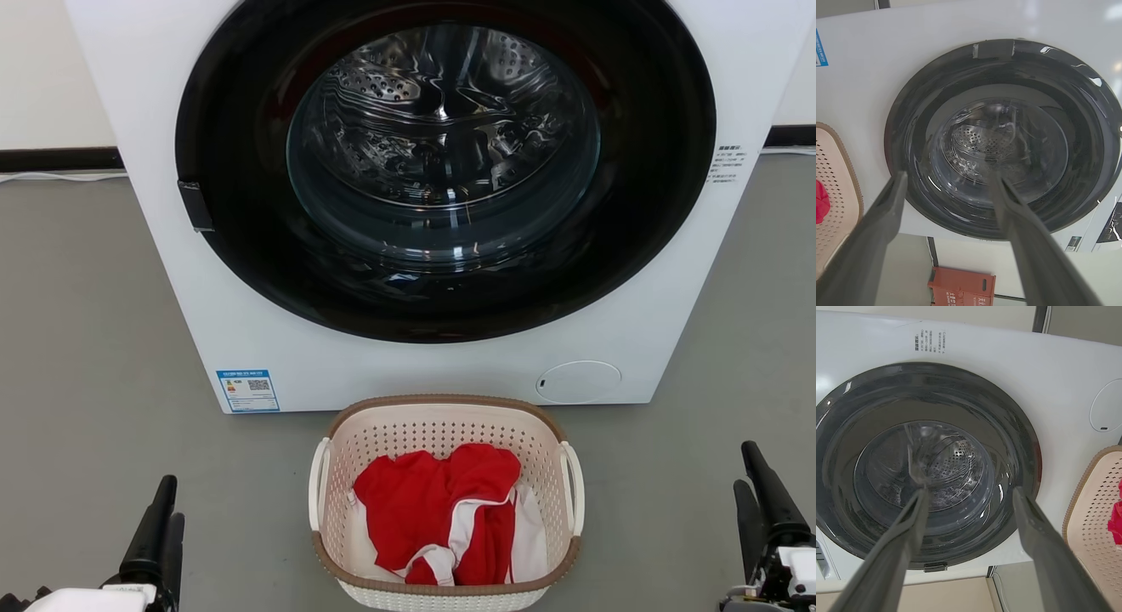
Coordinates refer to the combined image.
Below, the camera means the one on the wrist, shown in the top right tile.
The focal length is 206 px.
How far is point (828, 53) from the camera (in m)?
0.408
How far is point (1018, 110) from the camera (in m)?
0.415
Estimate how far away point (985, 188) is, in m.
0.563
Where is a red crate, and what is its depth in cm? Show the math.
Location: (962, 287)
Endpoints: (928, 286), (994, 286)
Apparent size = 994 - 928 = 66 px
Real size ≈ 44.5 cm
Distance from the camera = focal length * real size / apparent size = 206 * 44.5 / 66 = 138.9 cm
